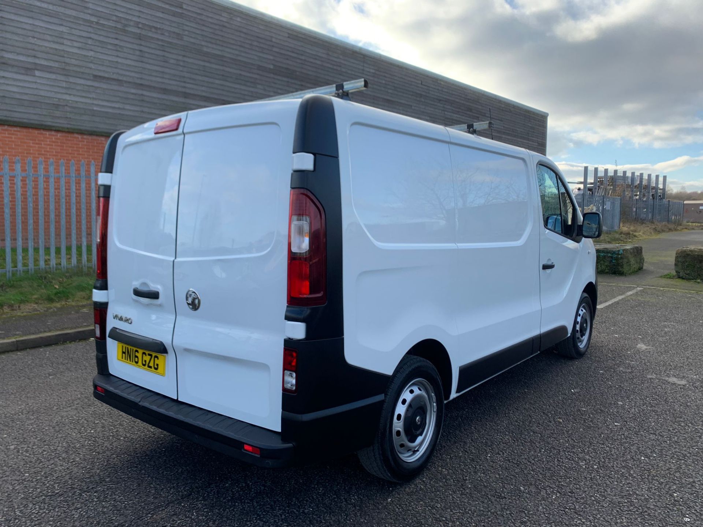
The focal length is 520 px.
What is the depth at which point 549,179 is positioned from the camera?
14.8 feet

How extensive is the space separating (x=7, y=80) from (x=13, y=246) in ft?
12.9

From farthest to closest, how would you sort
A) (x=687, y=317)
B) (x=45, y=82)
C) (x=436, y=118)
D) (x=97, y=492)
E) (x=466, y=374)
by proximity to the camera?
(x=436, y=118) > (x=45, y=82) > (x=687, y=317) > (x=466, y=374) > (x=97, y=492)

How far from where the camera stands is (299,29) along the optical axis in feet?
53.7

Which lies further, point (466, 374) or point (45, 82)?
point (45, 82)

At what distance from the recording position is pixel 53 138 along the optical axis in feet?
39.9

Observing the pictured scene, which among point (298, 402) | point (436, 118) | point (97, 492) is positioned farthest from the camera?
point (436, 118)

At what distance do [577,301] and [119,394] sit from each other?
4090 millimetres

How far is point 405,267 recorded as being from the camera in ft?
9.06

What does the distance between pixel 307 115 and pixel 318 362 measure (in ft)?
3.61

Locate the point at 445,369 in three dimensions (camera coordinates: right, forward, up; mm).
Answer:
(572, 3188, -645)

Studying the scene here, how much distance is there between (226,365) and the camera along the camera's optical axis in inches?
100

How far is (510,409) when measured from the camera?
4.01 metres

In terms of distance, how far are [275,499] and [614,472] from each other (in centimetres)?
194

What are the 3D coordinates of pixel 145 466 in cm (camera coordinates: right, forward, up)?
(-120, 304, -118)

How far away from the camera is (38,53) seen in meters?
11.6

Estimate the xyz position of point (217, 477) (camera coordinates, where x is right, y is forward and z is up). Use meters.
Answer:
(-0.74, 2.91, -1.19)

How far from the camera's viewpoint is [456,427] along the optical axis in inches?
144

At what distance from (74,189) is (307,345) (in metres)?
8.04

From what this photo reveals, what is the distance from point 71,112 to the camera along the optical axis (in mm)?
12289

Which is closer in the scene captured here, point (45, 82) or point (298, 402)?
point (298, 402)

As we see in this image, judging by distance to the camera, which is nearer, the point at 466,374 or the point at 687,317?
the point at 466,374

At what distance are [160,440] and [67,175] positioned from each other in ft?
23.2
